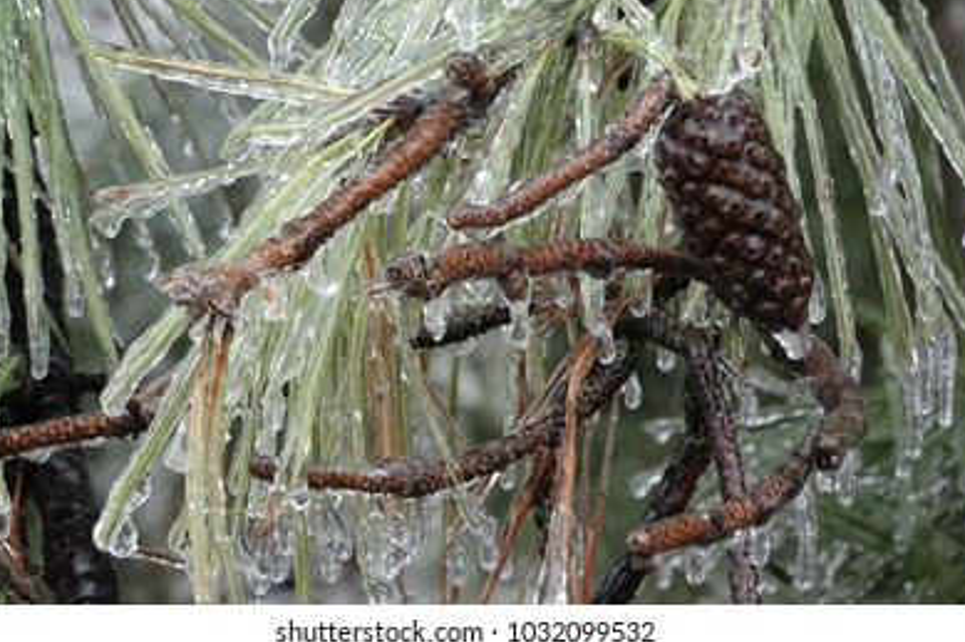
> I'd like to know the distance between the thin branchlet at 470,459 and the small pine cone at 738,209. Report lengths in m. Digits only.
0.086
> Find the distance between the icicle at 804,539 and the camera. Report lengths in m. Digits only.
0.622
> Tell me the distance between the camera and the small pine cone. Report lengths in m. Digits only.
0.581
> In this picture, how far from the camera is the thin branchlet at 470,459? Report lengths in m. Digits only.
0.612
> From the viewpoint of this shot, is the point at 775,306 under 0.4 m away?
nope
